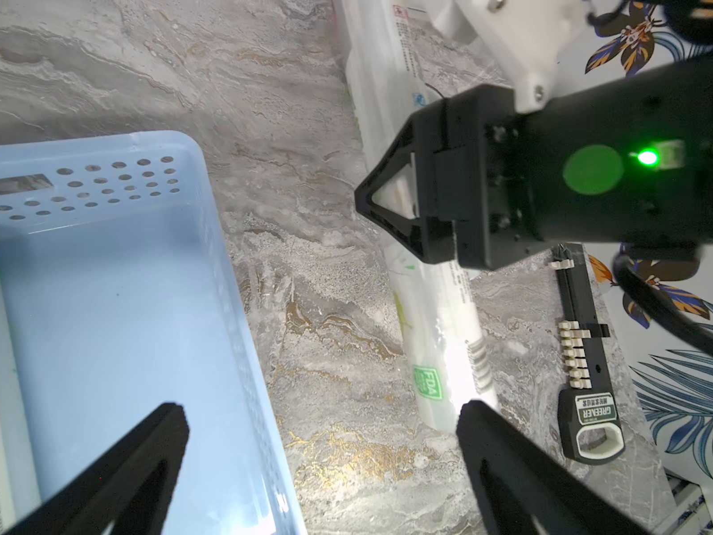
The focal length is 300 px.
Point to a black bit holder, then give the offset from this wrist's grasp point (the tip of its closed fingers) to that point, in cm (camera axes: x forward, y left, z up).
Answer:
(586,408), offset (31.4, -28.9, -11.4)

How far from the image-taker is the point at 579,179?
0.115 meters

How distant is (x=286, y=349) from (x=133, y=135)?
196 millimetres

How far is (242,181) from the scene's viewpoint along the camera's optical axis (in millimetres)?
283

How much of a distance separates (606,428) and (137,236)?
565 mm

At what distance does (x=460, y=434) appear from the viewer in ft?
0.345

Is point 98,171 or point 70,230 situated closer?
point 98,171

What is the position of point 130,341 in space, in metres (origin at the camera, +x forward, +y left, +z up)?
(0.217, 0.176, -0.054)

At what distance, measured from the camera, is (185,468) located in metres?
0.221

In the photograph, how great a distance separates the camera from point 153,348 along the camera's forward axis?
0.734 ft

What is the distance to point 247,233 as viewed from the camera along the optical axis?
27.6cm

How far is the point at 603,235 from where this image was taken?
0.396ft

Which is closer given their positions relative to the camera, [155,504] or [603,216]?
[155,504]

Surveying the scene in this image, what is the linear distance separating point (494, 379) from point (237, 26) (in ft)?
1.575

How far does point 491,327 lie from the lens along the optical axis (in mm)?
390

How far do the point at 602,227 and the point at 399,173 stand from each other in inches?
3.72

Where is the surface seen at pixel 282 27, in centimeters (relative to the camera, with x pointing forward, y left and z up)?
(33.9, 8.9, 27.1)

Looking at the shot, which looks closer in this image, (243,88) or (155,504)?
(155,504)
